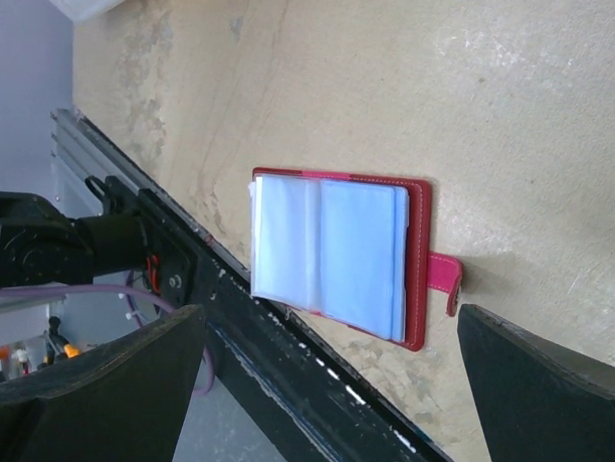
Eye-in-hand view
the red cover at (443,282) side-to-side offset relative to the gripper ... Right by 2.5 inches
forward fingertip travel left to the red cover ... 2.7 inches
